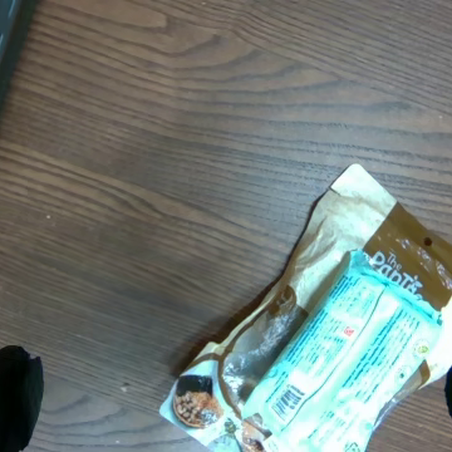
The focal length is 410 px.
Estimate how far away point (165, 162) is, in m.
0.296
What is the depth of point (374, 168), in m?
0.298
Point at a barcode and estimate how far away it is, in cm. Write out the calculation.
Pixel: (288, 402)
Endpoints: (277, 416), (298, 389)
Span in the image = √((298 − 277)² + (416 − 389)²) = 34 px
Physical span ≈ 2.3 cm
Distance from the camera = focal length × physical span ÷ span in the image = 410 × 2.3 ÷ 34 = 27.7 cm
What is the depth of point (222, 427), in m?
0.284
